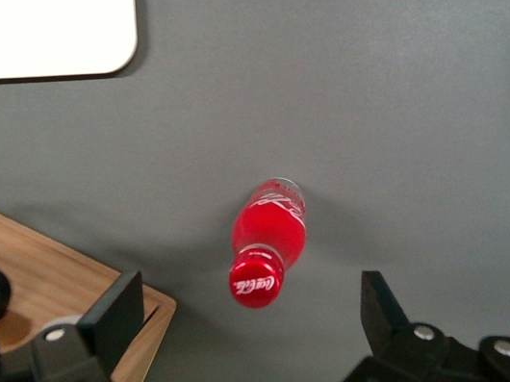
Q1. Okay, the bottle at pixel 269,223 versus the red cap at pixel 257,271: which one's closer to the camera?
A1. Of the bottle at pixel 269,223 and the red cap at pixel 257,271, nearest the camera position is the red cap.

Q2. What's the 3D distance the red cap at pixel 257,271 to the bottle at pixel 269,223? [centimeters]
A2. The 3D distance between the red cap at pixel 257,271 and the bottle at pixel 269,223 comes to 5 centimeters.

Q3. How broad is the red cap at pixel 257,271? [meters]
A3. Measured across, the red cap at pixel 257,271 comes to 0.03 meters.

